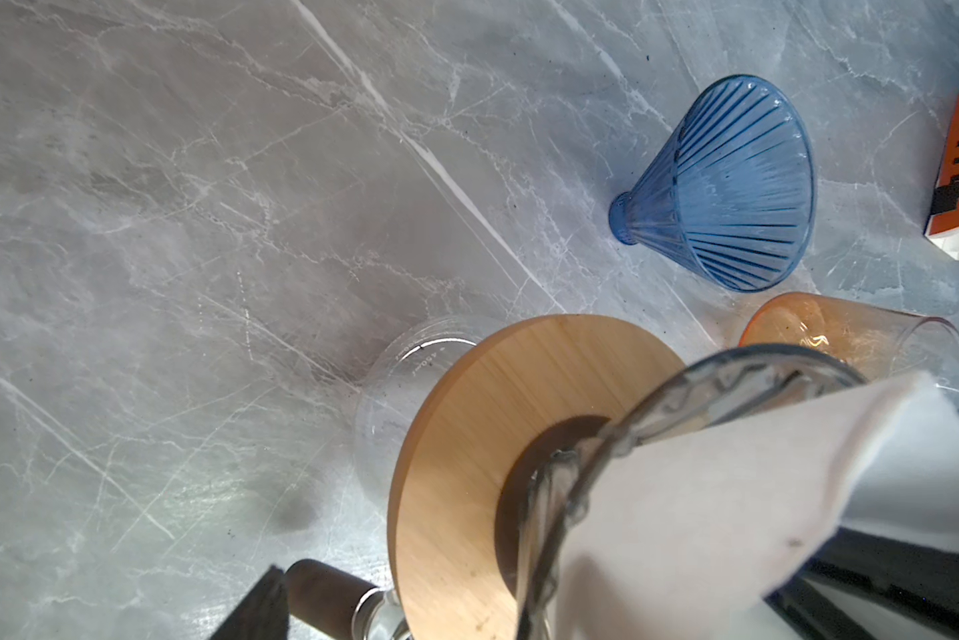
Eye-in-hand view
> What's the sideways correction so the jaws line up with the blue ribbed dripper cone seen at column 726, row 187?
It comes to 16.8 centimetres right.
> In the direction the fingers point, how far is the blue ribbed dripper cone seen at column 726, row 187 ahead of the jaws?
The blue ribbed dripper cone seen at column 726, row 187 is 19.9 centimetres ahead.
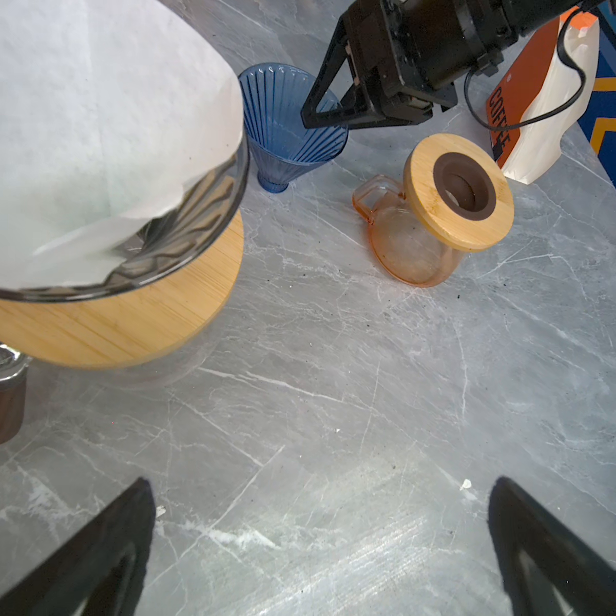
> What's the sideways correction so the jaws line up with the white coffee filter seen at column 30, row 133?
It comes to 10.9 centimetres left.
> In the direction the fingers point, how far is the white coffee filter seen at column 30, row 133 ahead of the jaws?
The white coffee filter seen at column 30, row 133 is 8.2 centimetres ahead.
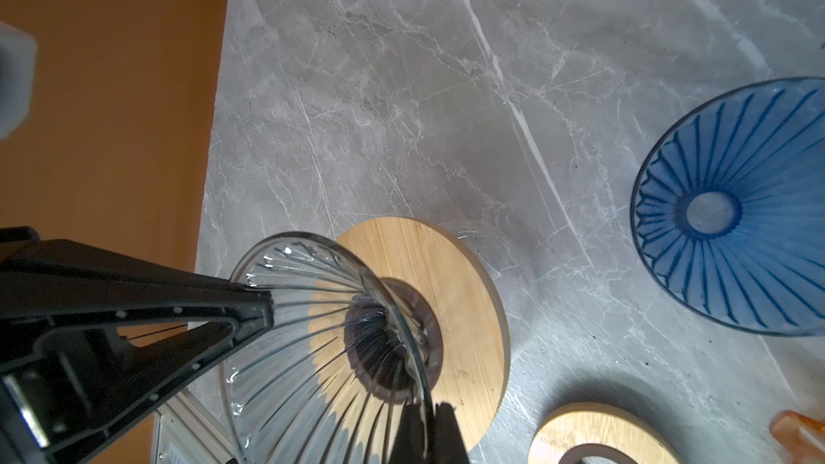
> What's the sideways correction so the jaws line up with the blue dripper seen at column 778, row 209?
It comes to 19.1 centimetres right.
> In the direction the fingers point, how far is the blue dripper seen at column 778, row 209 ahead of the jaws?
The blue dripper seen at column 778, row 209 is 9.9 centimetres ahead.
